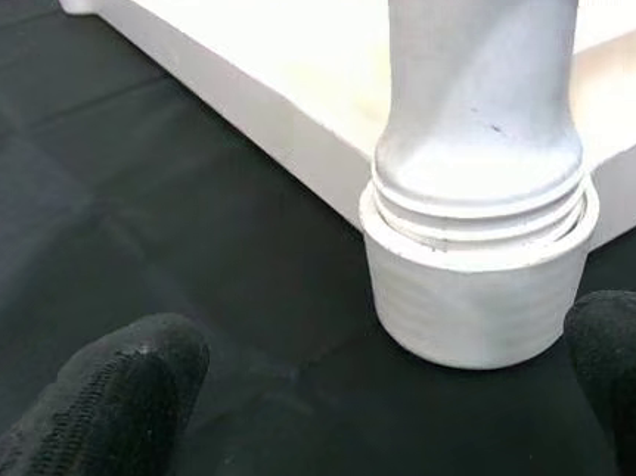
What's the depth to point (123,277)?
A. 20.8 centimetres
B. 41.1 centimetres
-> A.
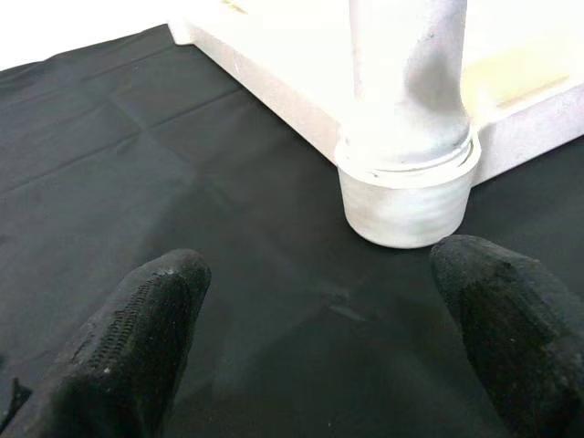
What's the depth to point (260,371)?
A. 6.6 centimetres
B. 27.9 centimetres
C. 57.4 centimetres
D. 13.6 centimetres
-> D.
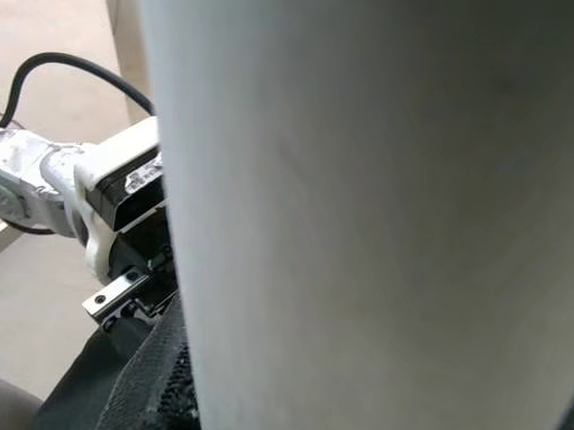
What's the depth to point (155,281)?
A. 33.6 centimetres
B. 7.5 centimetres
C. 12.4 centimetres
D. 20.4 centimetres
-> D.
